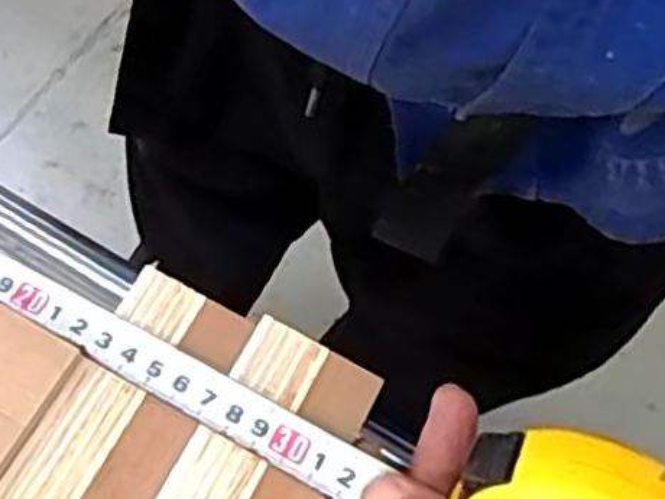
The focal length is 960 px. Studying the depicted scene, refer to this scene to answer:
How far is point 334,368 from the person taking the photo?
322 mm

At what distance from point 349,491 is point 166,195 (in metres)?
0.46

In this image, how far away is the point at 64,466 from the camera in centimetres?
29.4

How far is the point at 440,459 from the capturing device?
30.7cm

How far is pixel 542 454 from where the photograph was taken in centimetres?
26.6

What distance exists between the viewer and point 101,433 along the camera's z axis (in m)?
0.30

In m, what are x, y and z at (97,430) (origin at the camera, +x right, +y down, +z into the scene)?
(-0.075, 0.058, 0.301)

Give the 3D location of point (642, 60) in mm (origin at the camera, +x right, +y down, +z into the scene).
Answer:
(72, -45, 235)

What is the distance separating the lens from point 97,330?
31.6 cm

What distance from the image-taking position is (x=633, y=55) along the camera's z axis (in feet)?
0.77

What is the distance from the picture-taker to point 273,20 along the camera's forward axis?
259 mm

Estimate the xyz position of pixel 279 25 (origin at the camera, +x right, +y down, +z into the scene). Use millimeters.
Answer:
(-15, -61, 259)

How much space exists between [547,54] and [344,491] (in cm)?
14.7

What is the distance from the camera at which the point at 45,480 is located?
0.29m
